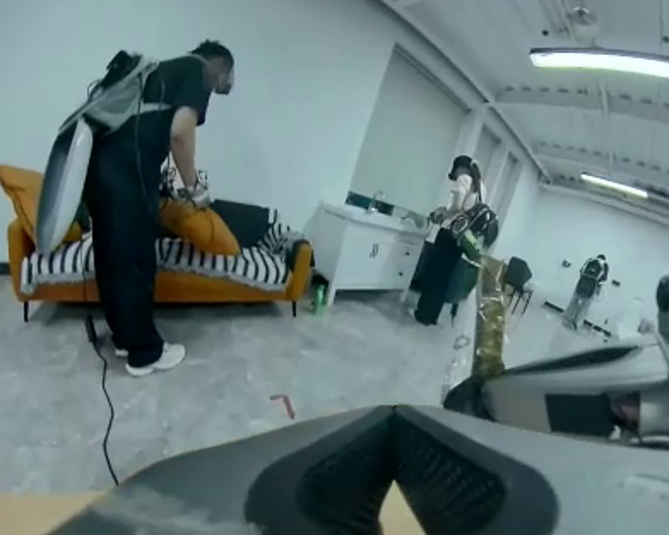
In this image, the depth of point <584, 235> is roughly three hundred forty centimetres.
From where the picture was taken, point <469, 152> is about two hundred ninety-three centimetres away.
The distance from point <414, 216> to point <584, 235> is three hundred fifty-eight centimetres.
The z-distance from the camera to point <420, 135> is two hundred sixty-four centimetres.
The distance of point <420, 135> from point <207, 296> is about two hundred sixty-three centimetres.
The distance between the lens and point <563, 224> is three hundred seventy-three centimetres.
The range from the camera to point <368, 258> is two hundred fifteen centimetres.
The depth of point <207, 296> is one hundred forty-two centimetres.
